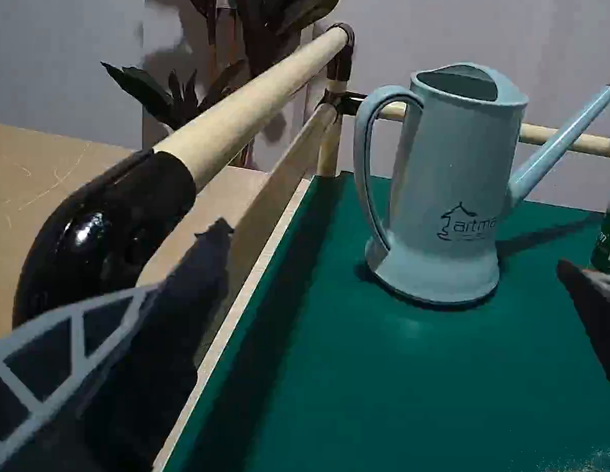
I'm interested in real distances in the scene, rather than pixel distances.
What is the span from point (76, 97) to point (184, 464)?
1.84m

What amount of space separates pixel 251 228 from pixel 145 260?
18.9 centimetres

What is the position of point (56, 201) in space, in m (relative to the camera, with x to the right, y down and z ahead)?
(-0.311, -0.039, 0.648)

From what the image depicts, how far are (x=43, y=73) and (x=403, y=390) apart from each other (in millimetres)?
1935

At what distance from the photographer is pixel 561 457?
0.34 metres

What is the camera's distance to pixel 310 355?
42.0 centimetres

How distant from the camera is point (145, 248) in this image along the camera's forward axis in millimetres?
171

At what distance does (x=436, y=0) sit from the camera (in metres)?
1.46

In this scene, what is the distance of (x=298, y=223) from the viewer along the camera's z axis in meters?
0.60

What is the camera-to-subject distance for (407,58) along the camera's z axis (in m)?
1.57

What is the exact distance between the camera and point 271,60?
1406mm

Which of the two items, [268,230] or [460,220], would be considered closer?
[268,230]

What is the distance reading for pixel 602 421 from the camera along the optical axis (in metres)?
0.36

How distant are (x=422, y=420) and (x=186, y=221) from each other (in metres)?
0.38

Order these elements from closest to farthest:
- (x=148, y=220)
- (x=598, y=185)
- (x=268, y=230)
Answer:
(x=148, y=220)
(x=268, y=230)
(x=598, y=185)

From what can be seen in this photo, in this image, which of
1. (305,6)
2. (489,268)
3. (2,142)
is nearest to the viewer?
(489,268)

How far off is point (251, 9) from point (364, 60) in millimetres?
457

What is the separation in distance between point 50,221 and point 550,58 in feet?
5.35

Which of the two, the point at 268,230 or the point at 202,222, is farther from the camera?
the point at 202,222

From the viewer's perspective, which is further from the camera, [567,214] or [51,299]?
[567,214]

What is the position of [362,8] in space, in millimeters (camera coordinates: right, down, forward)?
(164, -734, 1527)

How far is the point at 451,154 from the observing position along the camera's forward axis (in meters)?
0.41

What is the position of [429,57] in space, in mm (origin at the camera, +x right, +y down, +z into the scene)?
(397, -583, 1553)
